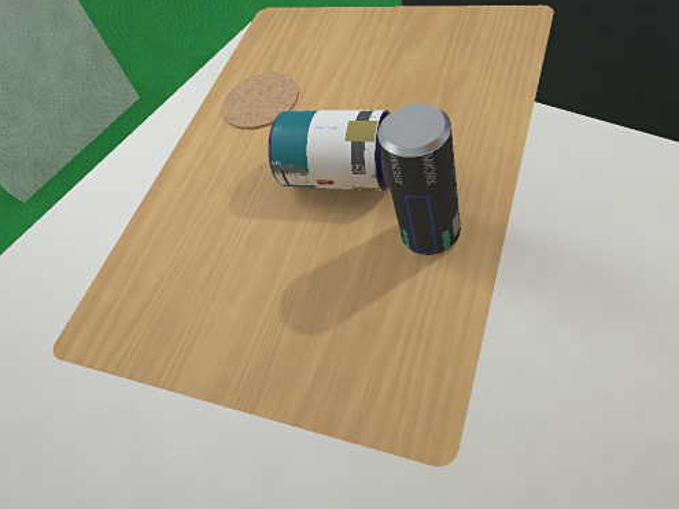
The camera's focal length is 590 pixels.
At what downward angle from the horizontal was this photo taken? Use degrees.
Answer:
54 degrees
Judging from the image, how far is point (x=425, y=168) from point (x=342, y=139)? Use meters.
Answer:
0.124 m
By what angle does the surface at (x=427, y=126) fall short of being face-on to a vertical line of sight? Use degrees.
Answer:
0 degrees
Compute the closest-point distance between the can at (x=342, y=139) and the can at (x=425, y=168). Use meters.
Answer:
0.028 m
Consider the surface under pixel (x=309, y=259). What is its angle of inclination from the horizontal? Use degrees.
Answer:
0 degrees
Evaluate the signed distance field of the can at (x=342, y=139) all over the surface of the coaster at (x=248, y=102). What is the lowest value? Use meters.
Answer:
0.064 m
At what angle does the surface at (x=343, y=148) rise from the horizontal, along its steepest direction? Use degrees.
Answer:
41 degrees
